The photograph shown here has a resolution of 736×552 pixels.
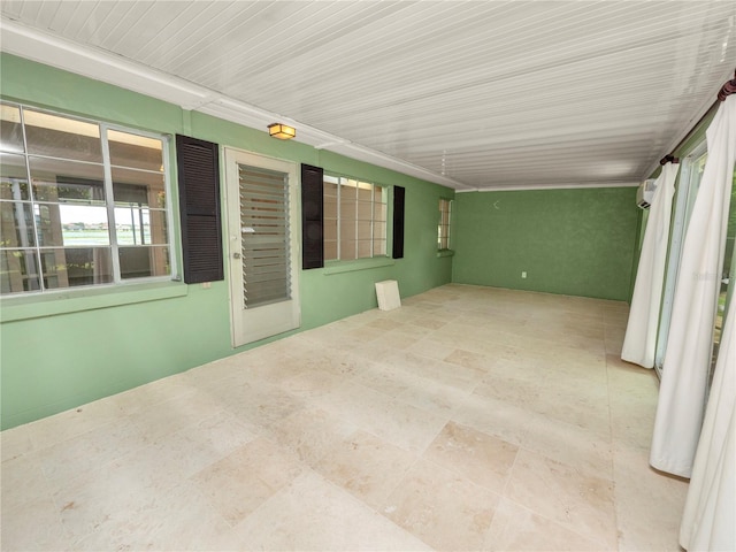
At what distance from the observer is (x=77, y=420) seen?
7.30ft

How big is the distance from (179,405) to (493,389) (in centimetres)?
256

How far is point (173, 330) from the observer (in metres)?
2.89

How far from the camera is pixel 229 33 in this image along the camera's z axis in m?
1.79

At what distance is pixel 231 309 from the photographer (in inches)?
131

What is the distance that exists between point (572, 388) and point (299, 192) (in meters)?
3.49

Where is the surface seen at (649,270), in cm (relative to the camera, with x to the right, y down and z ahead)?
(272, -5, 308)

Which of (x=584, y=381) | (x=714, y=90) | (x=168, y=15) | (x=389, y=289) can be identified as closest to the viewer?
(x=168, y=15)

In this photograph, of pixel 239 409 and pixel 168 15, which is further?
pixel 239 409

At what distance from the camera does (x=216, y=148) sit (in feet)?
9.94

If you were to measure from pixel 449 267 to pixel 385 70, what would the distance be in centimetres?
621

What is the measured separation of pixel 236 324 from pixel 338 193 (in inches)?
90.8

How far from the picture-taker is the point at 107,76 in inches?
89.1

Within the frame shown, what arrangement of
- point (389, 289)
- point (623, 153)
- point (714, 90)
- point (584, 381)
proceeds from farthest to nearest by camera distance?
point (389, 289)
point (623, 153)
point (584, 381)
point (714, 90)

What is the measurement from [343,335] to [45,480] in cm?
279

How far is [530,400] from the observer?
2.60 meters

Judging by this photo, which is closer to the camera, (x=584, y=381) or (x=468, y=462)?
(x=468, y=462)

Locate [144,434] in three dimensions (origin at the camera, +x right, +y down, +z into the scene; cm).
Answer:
(-147, 104, 209)

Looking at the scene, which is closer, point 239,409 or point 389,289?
point 239,409

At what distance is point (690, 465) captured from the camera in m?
1.77

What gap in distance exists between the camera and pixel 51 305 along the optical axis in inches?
86.1

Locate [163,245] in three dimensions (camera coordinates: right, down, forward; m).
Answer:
(-1.80, -0.27, 2.80)

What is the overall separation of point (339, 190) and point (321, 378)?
2.78m
